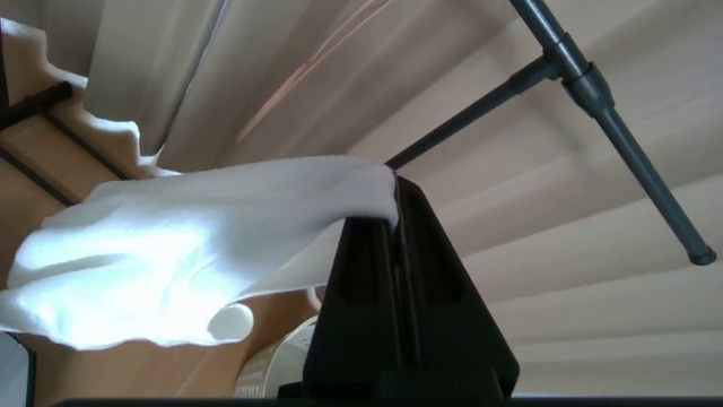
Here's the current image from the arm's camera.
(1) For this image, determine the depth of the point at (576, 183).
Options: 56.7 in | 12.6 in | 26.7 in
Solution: 26.7 in
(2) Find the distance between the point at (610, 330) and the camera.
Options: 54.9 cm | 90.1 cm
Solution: 90.1 cm
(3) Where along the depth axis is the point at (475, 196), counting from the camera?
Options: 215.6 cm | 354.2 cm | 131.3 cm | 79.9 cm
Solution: 79.9 cm
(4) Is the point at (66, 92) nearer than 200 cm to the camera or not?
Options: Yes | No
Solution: Yes
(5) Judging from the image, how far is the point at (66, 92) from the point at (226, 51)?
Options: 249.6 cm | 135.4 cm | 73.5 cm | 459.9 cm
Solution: 73.5 cm
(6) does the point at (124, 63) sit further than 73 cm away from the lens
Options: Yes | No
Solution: Yes
